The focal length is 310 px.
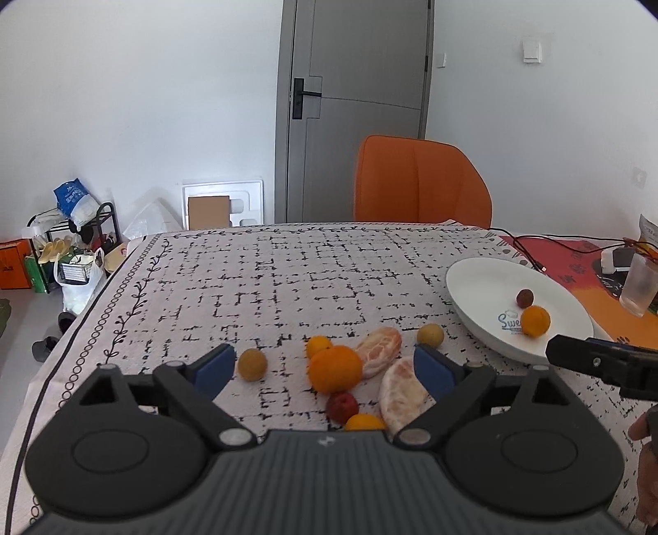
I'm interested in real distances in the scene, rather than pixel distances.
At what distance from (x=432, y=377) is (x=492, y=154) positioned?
135.8 cm

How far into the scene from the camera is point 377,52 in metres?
1.373

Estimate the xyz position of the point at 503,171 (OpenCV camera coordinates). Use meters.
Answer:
(0.748, -0.436, 1.083)

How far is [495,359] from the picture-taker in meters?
0.272

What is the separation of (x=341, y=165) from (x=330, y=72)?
548 mm

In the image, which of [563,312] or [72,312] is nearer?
[563,312]

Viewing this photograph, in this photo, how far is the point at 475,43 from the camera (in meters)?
1.035

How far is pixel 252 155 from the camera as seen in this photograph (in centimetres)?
155.9

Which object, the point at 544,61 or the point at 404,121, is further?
the point at 404,121

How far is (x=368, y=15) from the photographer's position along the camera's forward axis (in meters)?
1.243

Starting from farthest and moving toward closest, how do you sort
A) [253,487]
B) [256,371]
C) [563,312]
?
[563,312], [256,371], [253,487]

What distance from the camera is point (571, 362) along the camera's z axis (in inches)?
5.11

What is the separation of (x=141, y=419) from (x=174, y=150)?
5.745 feet

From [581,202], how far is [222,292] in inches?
41.66

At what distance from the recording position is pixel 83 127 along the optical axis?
119.9 cm

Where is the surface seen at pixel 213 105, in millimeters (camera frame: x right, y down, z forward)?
(-602, -904, 1372)

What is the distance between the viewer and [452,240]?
0.513 m

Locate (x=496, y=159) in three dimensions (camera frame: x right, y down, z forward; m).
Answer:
(0.736, -0.499, 1.116)

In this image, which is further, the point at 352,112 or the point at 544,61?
the point at 352,112

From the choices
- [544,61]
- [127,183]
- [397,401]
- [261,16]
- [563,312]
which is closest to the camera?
[397,401]

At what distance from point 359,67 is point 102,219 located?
1675 millimetres

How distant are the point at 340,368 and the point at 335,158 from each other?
1603mm

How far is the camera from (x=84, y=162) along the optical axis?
130.6 cm
